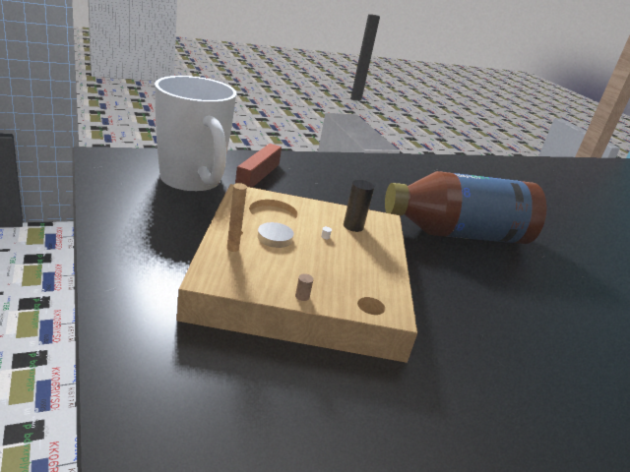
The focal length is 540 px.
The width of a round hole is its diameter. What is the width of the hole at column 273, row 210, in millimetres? 41
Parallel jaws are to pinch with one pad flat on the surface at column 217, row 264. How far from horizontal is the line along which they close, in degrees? 90
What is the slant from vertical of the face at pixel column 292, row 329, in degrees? 0
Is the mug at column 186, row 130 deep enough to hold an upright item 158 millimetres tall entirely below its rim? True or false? false
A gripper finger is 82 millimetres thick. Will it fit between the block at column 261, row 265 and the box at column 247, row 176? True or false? false
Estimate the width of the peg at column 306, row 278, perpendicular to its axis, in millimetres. 10
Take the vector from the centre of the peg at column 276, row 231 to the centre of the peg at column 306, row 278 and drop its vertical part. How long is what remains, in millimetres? 74
